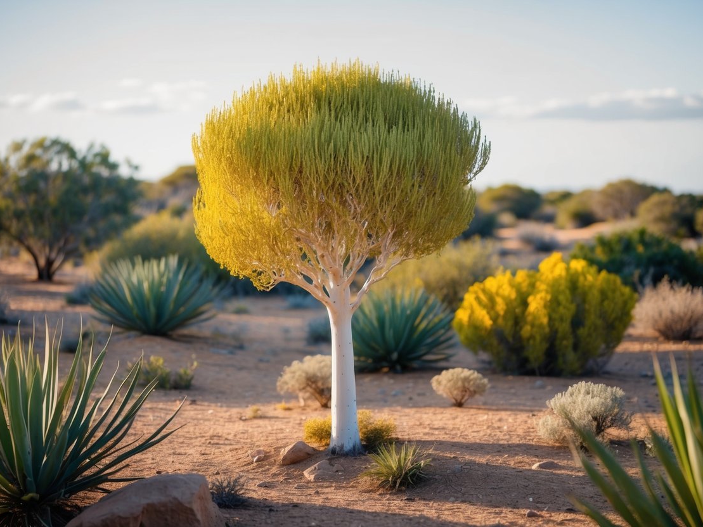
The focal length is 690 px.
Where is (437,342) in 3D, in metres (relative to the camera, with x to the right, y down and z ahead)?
(1.43, 1.33, 11.64)

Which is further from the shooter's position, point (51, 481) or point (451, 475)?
point (451, 475)

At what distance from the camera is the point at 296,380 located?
29.3 ft

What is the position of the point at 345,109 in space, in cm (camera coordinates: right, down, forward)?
(-5, -125, 563)

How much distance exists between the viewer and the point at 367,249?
5761mm

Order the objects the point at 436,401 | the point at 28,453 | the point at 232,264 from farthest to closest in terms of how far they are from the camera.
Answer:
the point at 436,401, the point at 232,264, the point at 28,453

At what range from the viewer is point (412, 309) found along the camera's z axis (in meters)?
11.5

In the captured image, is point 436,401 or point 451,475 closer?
point 451,475

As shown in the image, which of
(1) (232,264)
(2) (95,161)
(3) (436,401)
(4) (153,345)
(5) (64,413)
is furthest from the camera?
(2) (95,161)

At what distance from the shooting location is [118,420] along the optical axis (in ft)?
26.1

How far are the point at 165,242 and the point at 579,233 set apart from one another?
1008 inches

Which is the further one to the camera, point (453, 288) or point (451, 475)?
point (453, 288)

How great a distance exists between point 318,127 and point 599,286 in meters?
7.17

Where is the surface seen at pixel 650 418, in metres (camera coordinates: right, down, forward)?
(3.36, 1.75, 7.86)

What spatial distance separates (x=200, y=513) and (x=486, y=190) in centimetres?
5285

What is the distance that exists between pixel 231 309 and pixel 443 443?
12605 millimetres

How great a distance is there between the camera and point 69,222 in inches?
834

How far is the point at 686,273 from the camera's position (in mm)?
18367

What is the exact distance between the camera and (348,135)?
532 cm

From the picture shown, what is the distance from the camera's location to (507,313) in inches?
424

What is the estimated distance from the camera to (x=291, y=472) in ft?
19.9

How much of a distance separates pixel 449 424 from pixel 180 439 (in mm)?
2977

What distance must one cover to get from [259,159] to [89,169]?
61.7 ft
